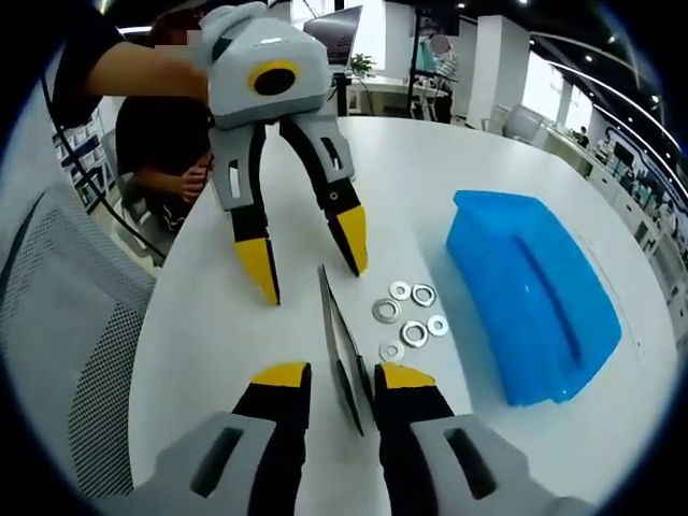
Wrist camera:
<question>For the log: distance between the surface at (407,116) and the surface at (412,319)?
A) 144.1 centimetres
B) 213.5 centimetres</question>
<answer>B)</answer>
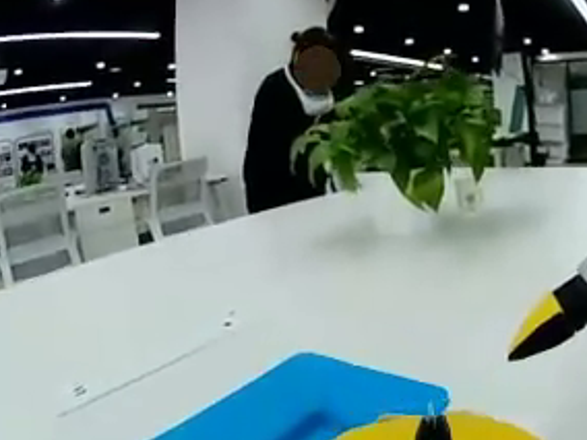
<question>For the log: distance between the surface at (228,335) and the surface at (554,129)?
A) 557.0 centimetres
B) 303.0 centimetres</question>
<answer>A)</answer>
